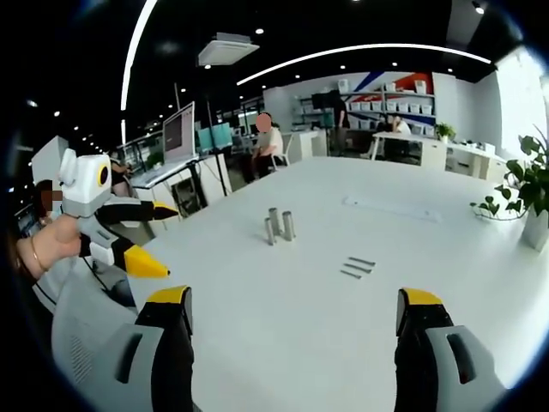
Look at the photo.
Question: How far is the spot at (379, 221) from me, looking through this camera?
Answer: 41.6 cm

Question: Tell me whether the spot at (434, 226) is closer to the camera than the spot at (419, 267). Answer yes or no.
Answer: no

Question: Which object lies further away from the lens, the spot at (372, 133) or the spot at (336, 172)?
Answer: the spot at (372, 133)

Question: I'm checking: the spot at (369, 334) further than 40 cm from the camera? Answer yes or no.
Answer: no

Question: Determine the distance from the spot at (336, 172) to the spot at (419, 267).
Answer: 62.1 cm

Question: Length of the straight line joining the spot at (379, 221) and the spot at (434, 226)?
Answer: 15.8 cm

